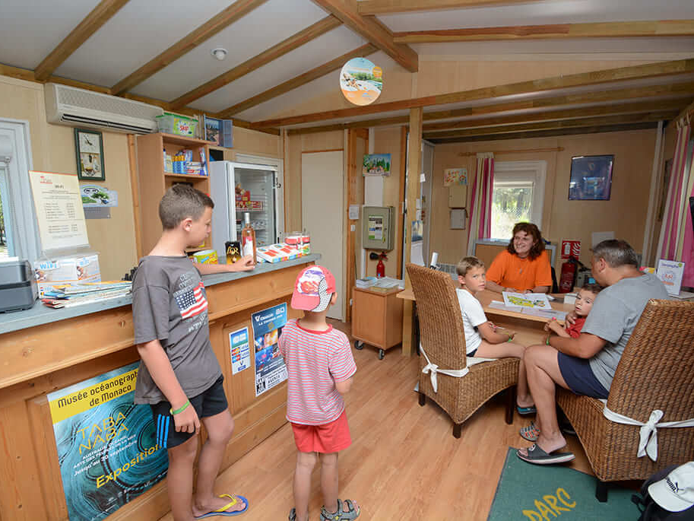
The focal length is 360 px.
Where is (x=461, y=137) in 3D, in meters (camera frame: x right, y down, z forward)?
(1.58, -1.71, 4.98)

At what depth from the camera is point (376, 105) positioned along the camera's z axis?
340cm

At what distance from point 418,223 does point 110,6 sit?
2.70 metres

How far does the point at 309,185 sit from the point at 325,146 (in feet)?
1.71

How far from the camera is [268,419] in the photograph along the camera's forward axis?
2237 mm

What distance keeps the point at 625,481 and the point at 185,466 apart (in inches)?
86.8

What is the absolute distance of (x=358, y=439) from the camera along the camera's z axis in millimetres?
2249

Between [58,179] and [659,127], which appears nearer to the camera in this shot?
[58,179]

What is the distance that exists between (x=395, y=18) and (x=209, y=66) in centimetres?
153

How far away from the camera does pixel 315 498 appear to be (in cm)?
179

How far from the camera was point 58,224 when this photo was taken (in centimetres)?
144

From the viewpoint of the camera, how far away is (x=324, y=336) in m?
1.38

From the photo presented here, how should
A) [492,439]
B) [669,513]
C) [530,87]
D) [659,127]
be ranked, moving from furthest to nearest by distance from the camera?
1. [659,127]
2. [530,87]
3. [492,439]
4. [669,513]

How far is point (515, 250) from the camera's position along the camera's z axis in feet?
9.65

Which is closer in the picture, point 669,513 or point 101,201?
point 669,513

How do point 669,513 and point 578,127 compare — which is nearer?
point 669,513

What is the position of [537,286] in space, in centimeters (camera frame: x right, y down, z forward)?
(153, 21, 290)

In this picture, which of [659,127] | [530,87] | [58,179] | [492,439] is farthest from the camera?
[659,127]

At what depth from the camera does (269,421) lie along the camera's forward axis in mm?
2244

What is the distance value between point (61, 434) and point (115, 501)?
42 cm

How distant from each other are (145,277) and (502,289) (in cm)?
251

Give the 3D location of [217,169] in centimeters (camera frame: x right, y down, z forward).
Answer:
(-125, -87, 344)

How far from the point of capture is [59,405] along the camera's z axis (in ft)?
4.17
